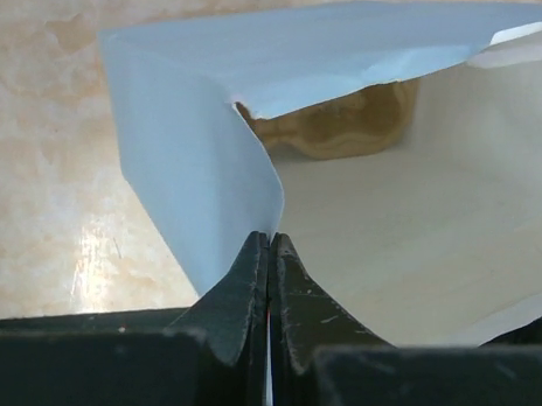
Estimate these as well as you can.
> What's the distance to point (424, 202) from the camera position? Roughly is fine. Reply in plain English.
About 290 mm.
> depth check: point (423, 142) beyond point (30, 146)? Yes or no?
no
> Work out which of point (73, 299) and point (236, 170) is closer to the camera. Reply in plain English.
Point (236, 170) is nearer.
> I want to know how far point (113, 8) is from the camera. Roughly is fine. Reply in plain English.
Somewhere near 420 mm.
> Depth to point (178, 308), please. Roughly is fine. Reply in plain English.
Its depth is about 482 mm.
